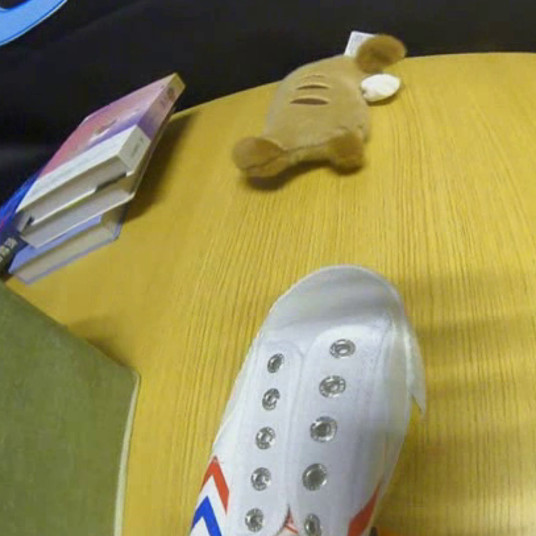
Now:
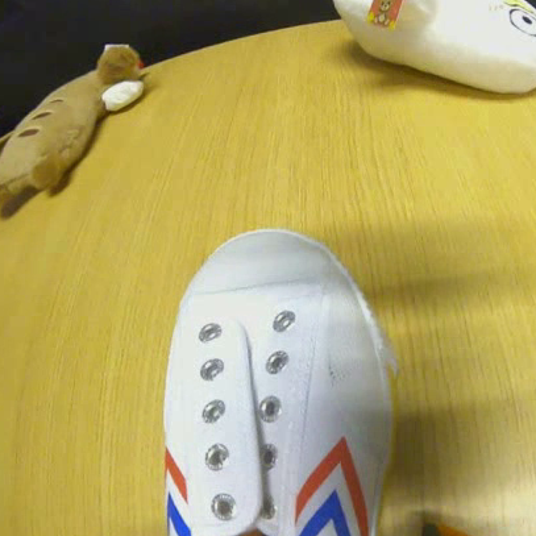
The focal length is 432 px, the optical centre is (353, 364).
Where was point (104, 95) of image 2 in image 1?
[365, 83]
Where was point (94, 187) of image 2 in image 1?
[412, 174]
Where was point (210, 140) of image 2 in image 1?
[534, 153]
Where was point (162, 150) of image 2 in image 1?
[483, 153]
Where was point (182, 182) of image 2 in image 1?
out of view
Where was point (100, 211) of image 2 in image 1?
[445, 198]
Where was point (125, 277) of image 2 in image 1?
[529, 266]
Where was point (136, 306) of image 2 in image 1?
out of view
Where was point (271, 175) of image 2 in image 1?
out of view
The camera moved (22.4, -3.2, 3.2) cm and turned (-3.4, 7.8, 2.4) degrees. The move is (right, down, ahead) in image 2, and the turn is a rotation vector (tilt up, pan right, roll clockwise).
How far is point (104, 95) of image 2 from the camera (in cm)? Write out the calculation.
Same point in image 1: (365, 83)
Lens distortion: too large to triangulate
Estimated depth ~ 32.7 cm
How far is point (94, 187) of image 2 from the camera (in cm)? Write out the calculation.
Same point in image 1: (412, 174)
Lens distortion: too large to triangulate
Estimated depth ~ 29.9 cm
